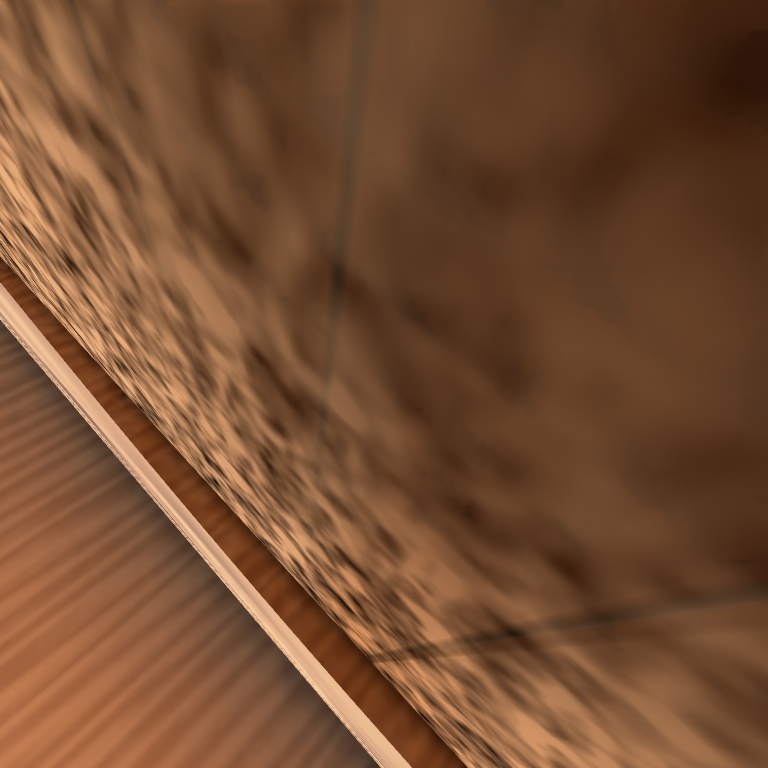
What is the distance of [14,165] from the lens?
353mm

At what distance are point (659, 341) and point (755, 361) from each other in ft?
0.05

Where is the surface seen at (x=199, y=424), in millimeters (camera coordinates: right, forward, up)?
(-206, 465, -45)

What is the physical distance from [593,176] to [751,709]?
0.16 meters

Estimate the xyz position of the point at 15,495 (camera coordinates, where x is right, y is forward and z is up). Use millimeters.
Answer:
(-602, 681, -182)

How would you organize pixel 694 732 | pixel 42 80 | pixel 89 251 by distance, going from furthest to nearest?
pixel 89 251 > pixel 42 80 > pixel 694 732

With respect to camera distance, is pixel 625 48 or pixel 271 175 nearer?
pixel 625 48

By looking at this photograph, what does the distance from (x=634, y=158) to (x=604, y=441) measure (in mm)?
64

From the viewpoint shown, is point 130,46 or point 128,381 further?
point 128,381

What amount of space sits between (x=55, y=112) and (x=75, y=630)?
0.68 m

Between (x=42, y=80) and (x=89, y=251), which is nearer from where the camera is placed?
(x=42, y=80)

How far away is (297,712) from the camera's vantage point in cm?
58.8

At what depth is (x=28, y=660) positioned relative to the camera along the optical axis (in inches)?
22.46

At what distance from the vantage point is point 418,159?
93 mm

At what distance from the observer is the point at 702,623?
11.6 centimetres

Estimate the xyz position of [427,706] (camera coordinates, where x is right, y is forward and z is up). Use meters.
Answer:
(0.054, 0.518, -0.401)

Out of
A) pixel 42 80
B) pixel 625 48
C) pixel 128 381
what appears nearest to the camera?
pixel 625 48

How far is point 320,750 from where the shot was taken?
569 mm

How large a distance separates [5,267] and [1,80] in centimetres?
92.5

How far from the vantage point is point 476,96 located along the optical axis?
0.08 meters

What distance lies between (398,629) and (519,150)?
0.40 m

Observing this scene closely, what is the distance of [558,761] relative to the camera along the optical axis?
0.28m

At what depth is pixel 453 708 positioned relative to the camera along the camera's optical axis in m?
0.42
